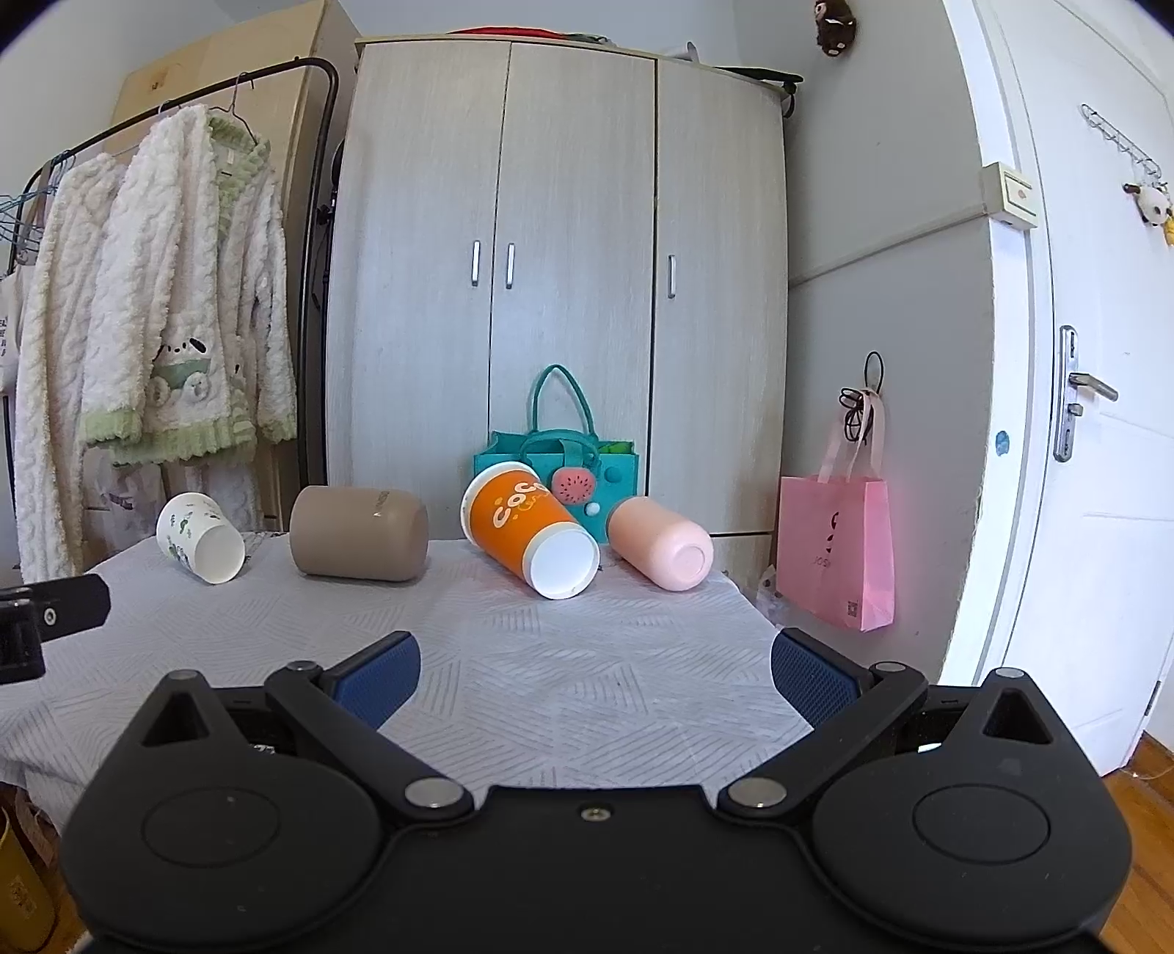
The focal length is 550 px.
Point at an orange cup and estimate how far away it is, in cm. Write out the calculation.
Location: (511, 514)
Edges: (500, 562), (560, 502)
Apparent span = √((560 - 500)² + (562 - 502)²) = 85 px
Physical span ≈ 6.9 cm
Distance from the camera = focal length · physical span / apparent span = 550 · 6.9 / 85 = 44.6 cm
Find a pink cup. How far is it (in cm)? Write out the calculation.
Location: (654, 538)
Edges: (643, 573), (675, 513)
Apparent span = √((675 - 643)² + (573 - 513)²) = 68 px
Physical span ≈ 5.7 cm
Distance from the camera = focal length · physical span / apparent span = 550 · 5.7 / 68 = 46.1 cm
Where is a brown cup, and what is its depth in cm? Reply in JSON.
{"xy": [344, 531], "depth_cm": 39.8}
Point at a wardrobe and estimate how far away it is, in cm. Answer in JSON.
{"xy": [540, 203], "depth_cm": 104.1}
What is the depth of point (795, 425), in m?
1.254
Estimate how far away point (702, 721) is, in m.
0.264
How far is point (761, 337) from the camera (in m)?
1.214
